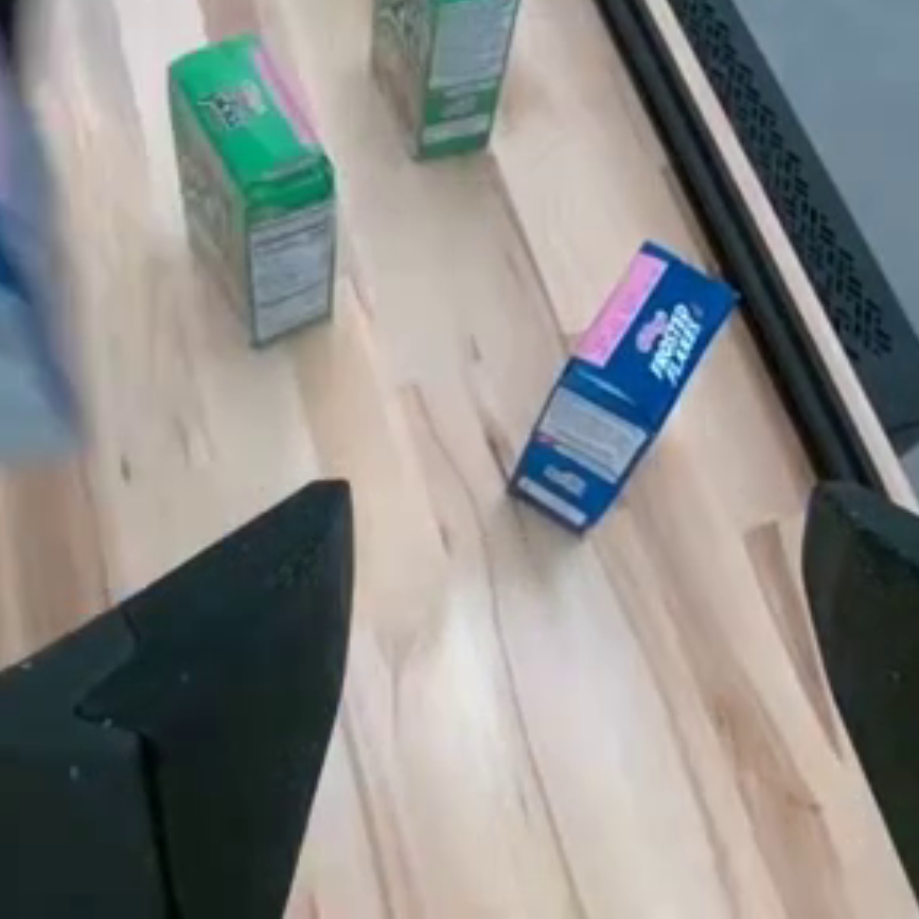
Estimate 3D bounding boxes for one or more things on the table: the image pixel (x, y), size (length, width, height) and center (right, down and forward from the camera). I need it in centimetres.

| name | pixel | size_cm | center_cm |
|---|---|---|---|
| green cereal box | [255, 176] | [7.5, 4.7, 12.9] | [-9.0, -10.3, 43.9] |

